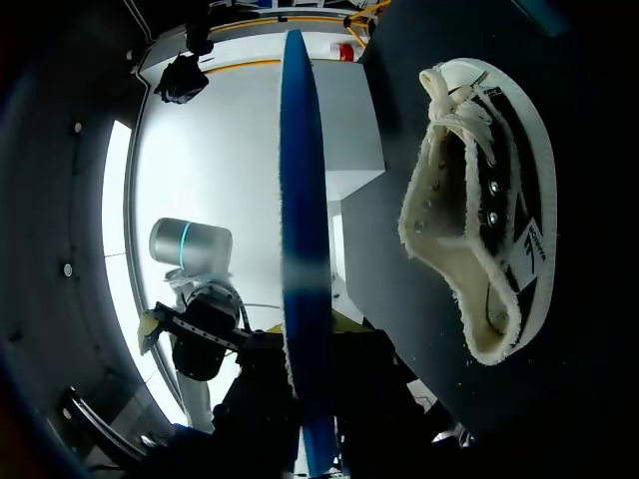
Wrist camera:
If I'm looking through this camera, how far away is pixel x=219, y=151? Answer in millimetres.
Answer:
I'd estimate 1443 mm.
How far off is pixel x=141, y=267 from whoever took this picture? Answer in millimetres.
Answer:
Close to 1453 mm.
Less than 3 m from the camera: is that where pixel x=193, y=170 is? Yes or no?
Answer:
Yes.
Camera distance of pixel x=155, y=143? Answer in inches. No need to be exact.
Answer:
It's roughly 53 in from the lens.
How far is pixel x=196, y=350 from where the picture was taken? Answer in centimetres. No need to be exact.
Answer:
19 cm.
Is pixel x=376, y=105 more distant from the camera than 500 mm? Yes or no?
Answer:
No.
